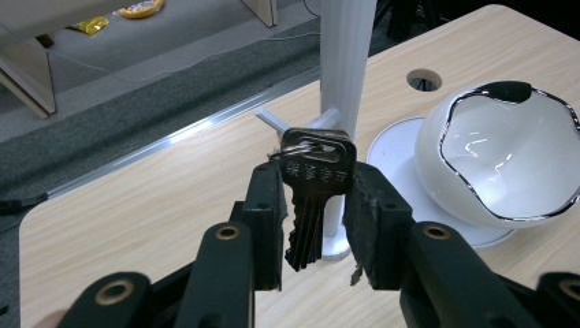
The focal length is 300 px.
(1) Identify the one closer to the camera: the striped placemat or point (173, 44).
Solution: Can't see any striped placemat.
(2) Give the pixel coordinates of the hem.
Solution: Not in this picture.
